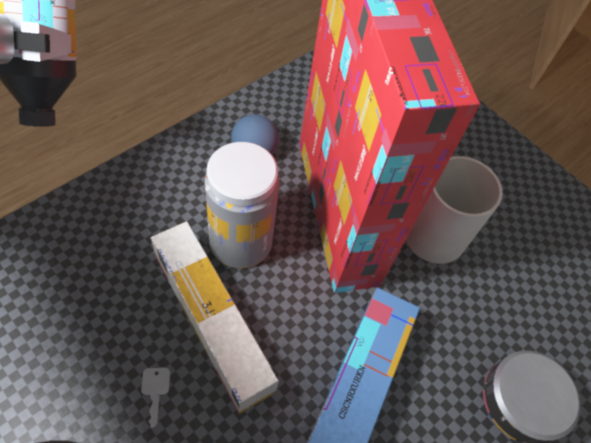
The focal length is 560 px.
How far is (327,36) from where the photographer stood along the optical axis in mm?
514

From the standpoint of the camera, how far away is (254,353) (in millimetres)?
516

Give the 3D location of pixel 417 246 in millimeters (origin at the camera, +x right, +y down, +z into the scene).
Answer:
(137, 28, 628)

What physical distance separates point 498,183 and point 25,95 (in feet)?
1.491

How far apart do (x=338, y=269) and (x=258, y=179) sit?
0.136 m

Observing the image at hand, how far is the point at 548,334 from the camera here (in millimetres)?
604

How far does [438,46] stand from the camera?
387 mm

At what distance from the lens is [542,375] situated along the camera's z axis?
543 millimetres

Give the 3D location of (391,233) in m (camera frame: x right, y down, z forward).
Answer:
(0.087, 0.011, 0.504)

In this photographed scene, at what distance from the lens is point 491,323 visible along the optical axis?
0.604m

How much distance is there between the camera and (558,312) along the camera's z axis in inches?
24.36

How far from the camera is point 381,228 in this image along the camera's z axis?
1.612 feet

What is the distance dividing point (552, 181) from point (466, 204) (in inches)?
6.24

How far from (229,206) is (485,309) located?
31.0 cm

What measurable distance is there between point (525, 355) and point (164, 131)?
482 mm

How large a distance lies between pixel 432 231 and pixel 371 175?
0.603ft

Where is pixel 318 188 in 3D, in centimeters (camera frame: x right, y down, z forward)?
(2.6, -3.7, 62.3)

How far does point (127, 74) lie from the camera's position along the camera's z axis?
68.98 inches
